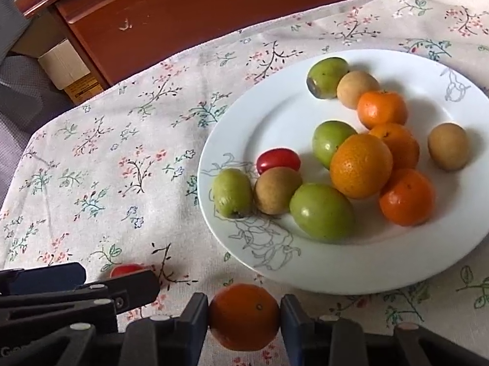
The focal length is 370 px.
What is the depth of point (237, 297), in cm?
13.1
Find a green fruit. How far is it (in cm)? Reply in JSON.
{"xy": [324, 76], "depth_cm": 24.1}
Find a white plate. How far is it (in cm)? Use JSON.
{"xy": [277, 114], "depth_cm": 26.5}
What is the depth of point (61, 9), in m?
0.315
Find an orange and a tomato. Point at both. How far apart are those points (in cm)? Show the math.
Orange: pixel (362, 162), depth ≈ 16.6 cm
Tomato: pixel (275, 158), depth ≈ 22.0 cm
Offset across the image ≈ 3.8 cm
Depth offset = 22.0 - 16.6 = 5.4 cm
Straight-line distance = sqrt(offset across the image^2 + depth offset^2) = sqrt(3.8^2 + 5.4^2) = 6.6 cm
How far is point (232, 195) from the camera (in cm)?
20.3
